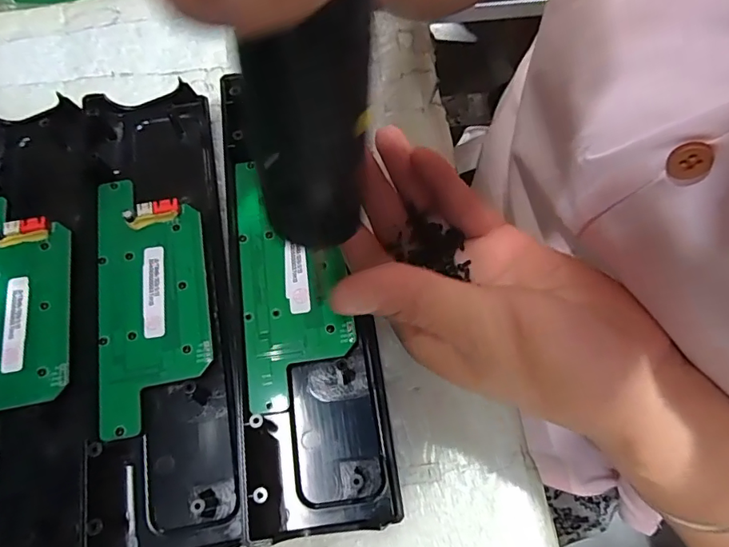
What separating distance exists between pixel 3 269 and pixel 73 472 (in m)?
0.113

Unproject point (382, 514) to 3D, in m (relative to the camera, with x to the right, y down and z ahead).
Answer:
(0.008, 0.108, 0.210)

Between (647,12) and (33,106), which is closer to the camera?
(647,12)

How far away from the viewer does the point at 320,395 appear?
0.760 ft

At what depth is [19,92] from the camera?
29.6cm

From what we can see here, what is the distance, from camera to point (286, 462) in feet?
0.720

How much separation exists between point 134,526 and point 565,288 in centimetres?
20.9

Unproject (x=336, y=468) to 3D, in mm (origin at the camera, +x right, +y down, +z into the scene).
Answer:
(-14, 91, 219)

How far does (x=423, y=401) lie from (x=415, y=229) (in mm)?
86

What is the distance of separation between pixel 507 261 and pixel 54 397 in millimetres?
215

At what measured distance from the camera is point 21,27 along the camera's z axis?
32.0 cm

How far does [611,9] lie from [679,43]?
23 millimetres

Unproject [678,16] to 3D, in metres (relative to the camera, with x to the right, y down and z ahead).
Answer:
(0.090, -0.073, 0.144)

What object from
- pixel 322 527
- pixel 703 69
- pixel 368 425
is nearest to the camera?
pixel 703 69

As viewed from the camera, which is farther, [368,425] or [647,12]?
[368,425]

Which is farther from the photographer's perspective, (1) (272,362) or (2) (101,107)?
(2) (101,107)

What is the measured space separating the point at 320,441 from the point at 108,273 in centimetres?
14.0

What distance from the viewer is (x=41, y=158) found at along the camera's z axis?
276 mm

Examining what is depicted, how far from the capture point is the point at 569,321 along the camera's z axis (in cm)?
15.8

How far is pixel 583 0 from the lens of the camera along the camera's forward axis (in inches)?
6.34

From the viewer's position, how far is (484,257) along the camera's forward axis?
0.650 ft

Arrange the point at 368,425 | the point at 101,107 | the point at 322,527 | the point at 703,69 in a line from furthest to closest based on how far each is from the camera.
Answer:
the point at 101,107 > the point at 368,425 > the point at 322,527 > the point at 703,69

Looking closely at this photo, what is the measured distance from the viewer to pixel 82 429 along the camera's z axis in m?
0.215
